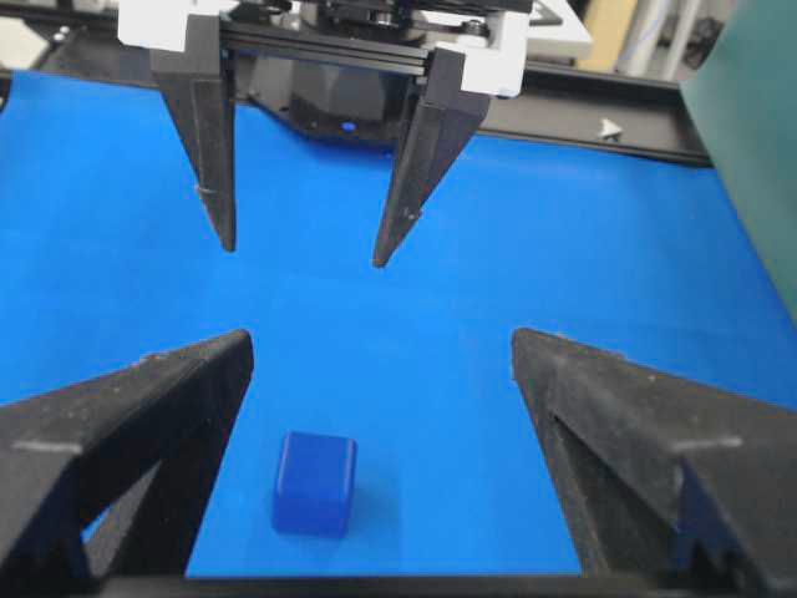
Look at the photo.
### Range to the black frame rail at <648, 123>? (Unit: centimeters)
85.9 centimeters

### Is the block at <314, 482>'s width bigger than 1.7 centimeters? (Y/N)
Y

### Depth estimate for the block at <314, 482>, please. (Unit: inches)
15.9 inches

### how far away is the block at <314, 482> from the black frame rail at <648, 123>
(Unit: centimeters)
61.9 centimeters

